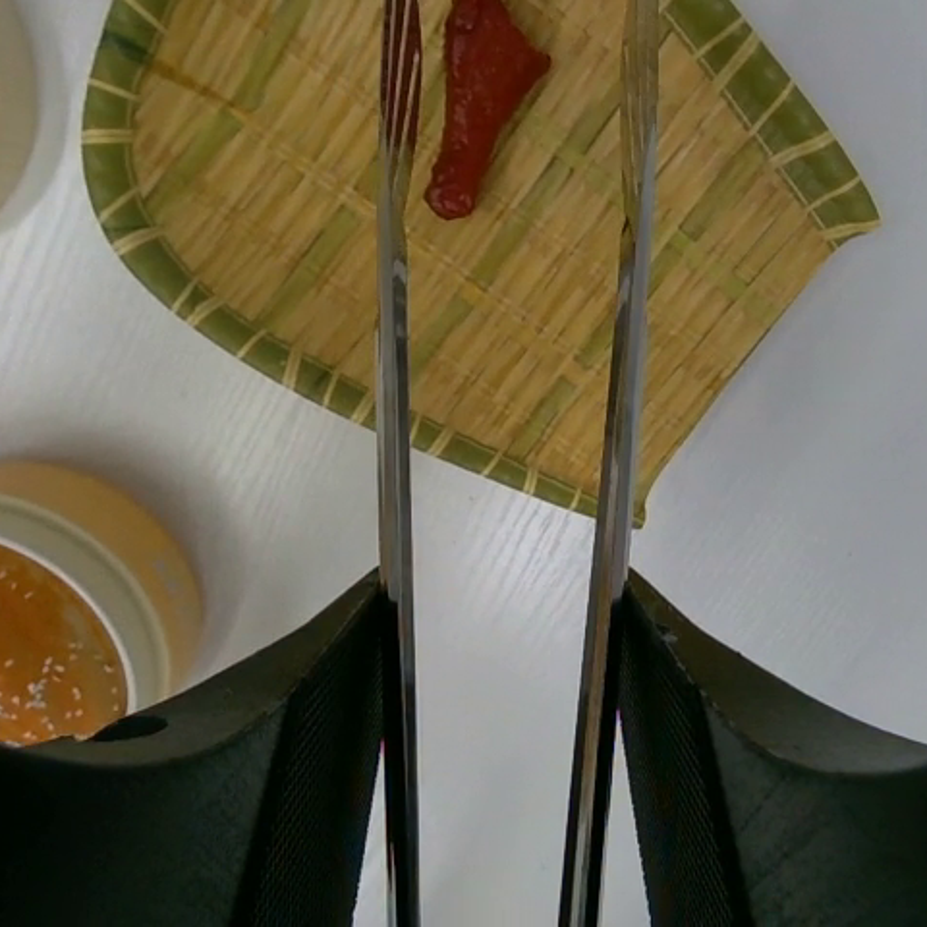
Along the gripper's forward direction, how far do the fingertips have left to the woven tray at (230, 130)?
Approximately 0.143 metres.
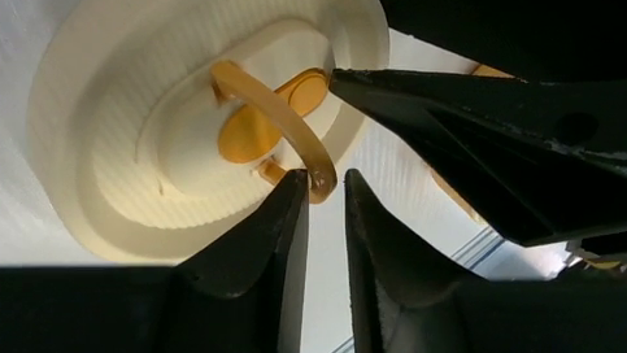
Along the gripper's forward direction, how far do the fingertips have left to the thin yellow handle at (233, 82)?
Approximately 0.013 metres.
